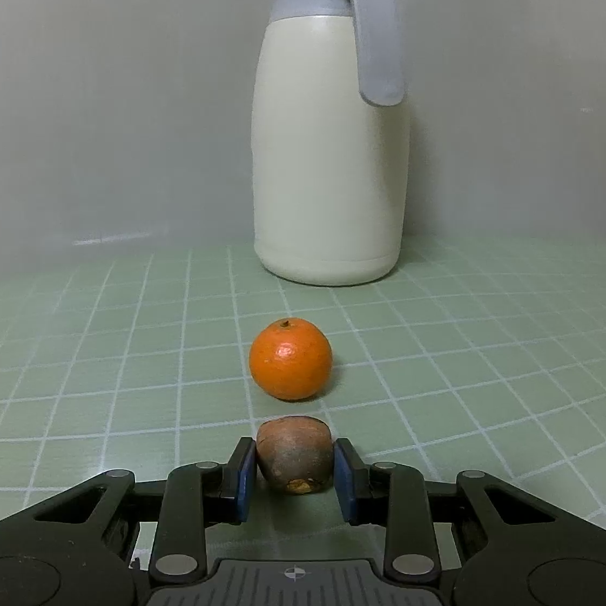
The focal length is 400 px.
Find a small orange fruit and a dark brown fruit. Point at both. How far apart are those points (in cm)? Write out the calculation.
Small orange fruit: pixel (290, 354), depth ≈ 18.8 cm
Dark brown fruit: pixel (294, 446), depth ≈ 13.9 cm
Difference across the image ≈ 3.2 cm
Depth difference = 18.8 - 13.9 = 4.9 cm
Total distance = √(difference across the image² + depth difference²) = √(3.2² + 4.9²) = 5.9 cm
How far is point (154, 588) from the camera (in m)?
0.055
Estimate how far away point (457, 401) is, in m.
0.204
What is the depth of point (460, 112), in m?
0.363
